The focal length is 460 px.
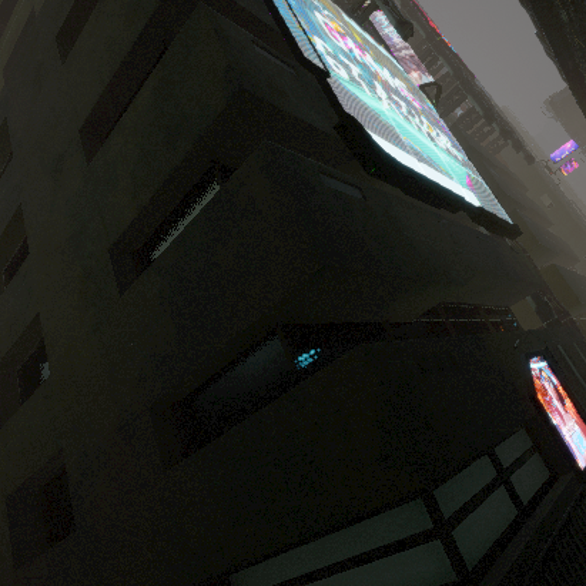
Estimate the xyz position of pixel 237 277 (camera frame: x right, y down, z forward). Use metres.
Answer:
(-0.71, -0.22, 6.20)

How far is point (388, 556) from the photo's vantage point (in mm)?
5060

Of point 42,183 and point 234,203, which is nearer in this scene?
point 234,203

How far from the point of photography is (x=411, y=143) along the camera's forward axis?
35.0 feet

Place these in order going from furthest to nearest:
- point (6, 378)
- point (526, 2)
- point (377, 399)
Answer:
point (526, 2) → point (6, 378) → point (377, 399)

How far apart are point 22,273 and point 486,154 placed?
22.1m

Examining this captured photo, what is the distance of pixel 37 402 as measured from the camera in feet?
33.5

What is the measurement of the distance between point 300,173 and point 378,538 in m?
4.55

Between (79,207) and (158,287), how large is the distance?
3375 mm

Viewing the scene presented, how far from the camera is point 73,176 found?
9.76 m

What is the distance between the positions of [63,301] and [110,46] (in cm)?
510

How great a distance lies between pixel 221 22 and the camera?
23.7 ft

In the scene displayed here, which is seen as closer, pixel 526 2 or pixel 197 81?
pixel 197 81

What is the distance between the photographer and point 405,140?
34.2 ft

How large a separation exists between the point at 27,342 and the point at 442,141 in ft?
41.9

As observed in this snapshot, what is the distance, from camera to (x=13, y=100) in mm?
12441

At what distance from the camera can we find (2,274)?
13608mm

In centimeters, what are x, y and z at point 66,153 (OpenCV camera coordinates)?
(-474, -298, 1006)

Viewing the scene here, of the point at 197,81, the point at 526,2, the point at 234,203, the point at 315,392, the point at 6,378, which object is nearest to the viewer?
the point at 315,392

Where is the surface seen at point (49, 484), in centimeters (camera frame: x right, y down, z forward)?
(-537, 423, 1107)

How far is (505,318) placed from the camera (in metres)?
13.5

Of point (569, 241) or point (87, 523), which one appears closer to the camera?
point (87, 523)

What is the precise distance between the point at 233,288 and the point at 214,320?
1.84 feet
